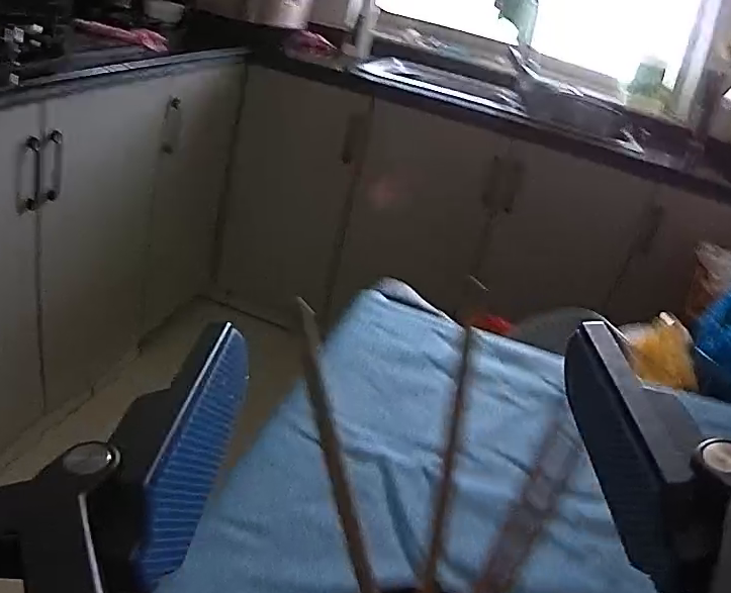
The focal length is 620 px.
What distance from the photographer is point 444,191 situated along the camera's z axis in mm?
1523

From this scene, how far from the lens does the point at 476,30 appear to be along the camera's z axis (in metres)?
1.942

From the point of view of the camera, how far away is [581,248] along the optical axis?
1.483 m

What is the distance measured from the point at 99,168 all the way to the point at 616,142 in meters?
1.194

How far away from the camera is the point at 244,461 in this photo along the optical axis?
1.329 ft

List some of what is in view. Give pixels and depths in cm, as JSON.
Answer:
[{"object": "blue cloth", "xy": [264, 587], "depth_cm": 32.0}]

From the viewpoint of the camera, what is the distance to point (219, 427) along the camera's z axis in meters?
0.114

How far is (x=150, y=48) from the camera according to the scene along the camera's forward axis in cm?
117.9

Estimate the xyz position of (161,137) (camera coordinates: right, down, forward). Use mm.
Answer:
(-449, -330, 1271)

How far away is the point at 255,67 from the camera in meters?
1.525

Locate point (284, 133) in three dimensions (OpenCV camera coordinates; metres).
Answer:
(-0.215, -0.420, 1.579)

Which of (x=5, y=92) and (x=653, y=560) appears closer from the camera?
(x=653, y=560)

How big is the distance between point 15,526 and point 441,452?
16.11 inches

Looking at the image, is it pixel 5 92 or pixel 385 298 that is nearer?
pixel 385 298

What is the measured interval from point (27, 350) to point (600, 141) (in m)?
1.360

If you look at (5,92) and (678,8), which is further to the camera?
(678,8)

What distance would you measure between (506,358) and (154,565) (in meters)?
0.546

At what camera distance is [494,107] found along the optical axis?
4.773 ft
